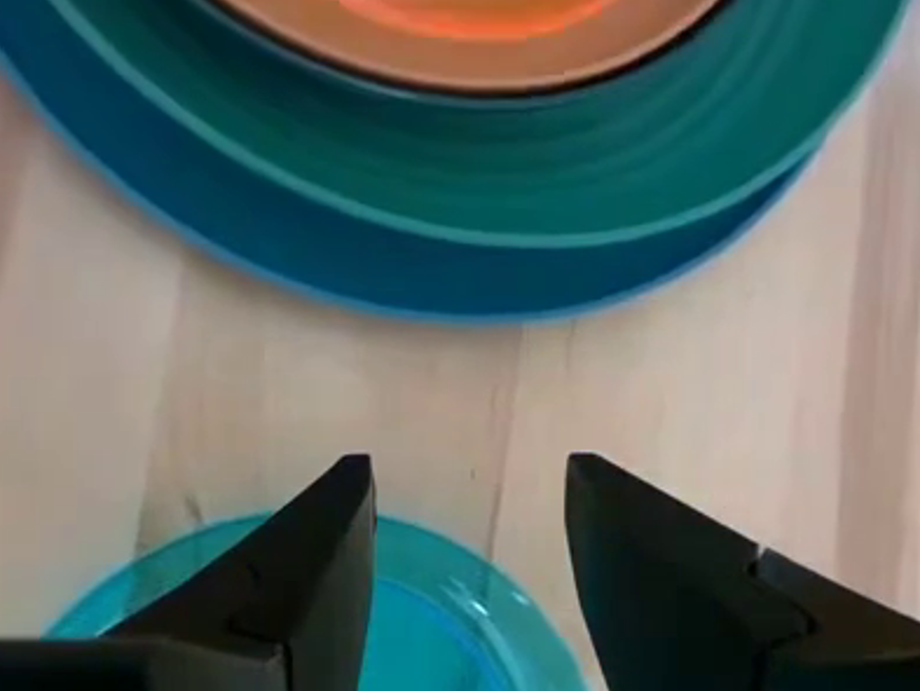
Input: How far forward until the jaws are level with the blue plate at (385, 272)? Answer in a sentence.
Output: The blue plate at (385, 272) is 81 mm ahead.
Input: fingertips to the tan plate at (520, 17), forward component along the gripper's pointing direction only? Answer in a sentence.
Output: It's 97 mm.
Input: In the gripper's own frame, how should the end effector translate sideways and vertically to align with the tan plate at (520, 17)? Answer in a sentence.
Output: Move the gripper 15 mm to the right and 66 mm up.
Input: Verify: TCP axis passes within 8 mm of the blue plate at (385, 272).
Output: No
